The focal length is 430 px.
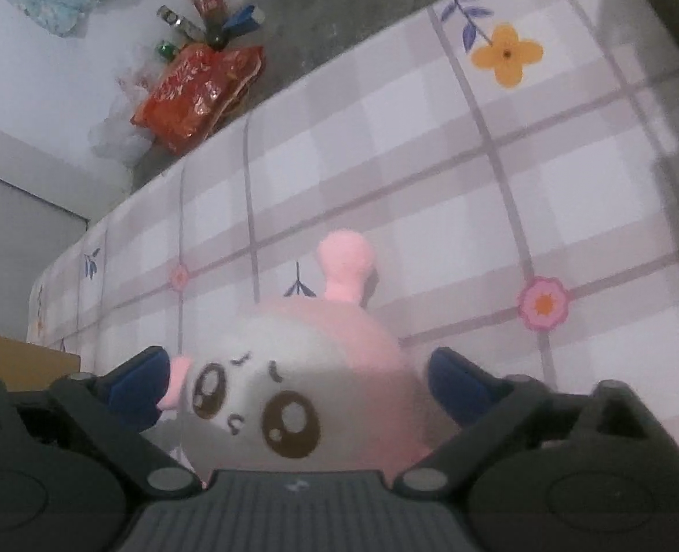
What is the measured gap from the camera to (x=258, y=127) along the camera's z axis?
0.884 feet

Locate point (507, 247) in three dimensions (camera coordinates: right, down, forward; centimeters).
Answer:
(6.5, -1.1, 15.9)

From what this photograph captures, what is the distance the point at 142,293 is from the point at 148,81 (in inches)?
51.92

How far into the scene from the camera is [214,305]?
24.9 centimetres

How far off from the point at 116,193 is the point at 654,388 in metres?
1.604

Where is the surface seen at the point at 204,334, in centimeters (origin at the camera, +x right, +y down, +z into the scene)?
(-7.9, 3.5, 24.7)

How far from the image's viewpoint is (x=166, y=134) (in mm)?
1109

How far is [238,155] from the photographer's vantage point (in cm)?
27.5

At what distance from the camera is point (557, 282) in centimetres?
14.4

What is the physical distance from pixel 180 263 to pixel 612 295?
0.835ft

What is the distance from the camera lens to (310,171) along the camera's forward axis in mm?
230

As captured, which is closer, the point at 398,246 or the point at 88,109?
the point at 398,246

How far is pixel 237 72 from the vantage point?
1.084m

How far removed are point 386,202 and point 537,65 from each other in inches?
3.81

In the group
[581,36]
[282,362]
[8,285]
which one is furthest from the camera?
[8,285]

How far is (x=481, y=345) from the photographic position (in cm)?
15.5

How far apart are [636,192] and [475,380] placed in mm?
100

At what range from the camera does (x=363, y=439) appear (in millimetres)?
108

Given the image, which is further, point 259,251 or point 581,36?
point 259,251

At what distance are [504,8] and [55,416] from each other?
245 mm

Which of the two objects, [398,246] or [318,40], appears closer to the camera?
[398,246]

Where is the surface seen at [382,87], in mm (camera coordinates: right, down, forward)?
(24, -100, 217)

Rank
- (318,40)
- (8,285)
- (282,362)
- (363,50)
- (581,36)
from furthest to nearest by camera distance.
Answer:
1. (8,285)
2. (318,40)
3. (363,50)
4. (581,36)
5. (282,362)
